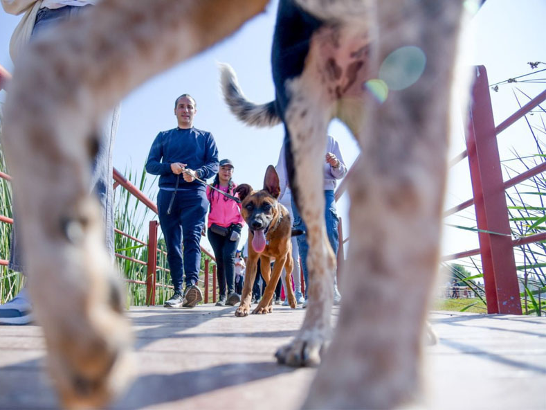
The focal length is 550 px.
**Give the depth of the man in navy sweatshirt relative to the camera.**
Somewhere near 4.10m.

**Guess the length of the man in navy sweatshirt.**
close to 1.60m

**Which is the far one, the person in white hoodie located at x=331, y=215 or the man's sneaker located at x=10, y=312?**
The person in white hoodie is more distant.

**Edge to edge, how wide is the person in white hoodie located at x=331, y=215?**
Around 0.42m across.

